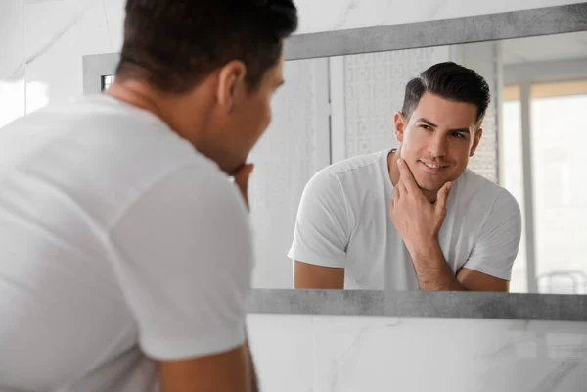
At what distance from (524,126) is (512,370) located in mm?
458

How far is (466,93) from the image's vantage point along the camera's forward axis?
1.20 meters

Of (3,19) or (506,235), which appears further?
(3,19)

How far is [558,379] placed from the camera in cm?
118

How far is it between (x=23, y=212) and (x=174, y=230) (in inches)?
5.3

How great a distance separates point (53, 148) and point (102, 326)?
0.53ft

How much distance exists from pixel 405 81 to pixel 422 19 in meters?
0.14

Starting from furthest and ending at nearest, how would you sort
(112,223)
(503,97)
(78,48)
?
(78,48), (503,97), (112,223)

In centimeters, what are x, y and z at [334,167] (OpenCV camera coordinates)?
(8, -6, 130)

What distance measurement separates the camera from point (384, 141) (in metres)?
1.27

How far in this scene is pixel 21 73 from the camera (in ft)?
5.29

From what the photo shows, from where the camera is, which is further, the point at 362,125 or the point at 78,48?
the point at 78,48

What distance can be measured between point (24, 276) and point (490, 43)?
3.18ft

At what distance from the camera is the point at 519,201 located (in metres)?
1.18

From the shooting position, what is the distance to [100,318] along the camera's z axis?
0.55 m

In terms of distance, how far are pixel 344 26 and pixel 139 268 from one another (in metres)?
0.94

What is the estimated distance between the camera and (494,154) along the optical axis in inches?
47.1

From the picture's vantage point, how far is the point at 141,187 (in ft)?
1.70

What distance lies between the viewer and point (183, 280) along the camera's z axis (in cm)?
52

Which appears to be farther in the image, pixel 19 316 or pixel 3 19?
pixel 3 19

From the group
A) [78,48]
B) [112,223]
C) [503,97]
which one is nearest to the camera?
[112,223]

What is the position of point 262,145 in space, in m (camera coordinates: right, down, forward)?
(-0.07, -0.11, 1.35)

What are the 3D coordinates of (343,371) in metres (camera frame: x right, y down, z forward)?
(0.10, 0.36, 1.29)
